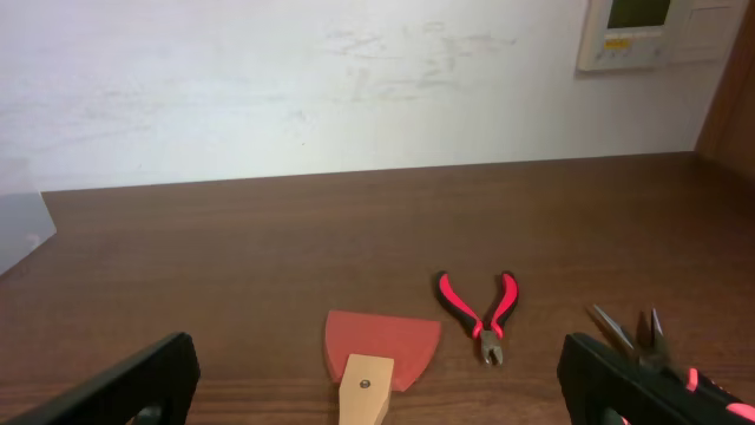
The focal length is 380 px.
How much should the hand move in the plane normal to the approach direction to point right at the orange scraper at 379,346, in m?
It's 0.003 m right and 0.152 m down.
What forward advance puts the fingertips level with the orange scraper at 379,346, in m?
0.160 m along the approach axis.
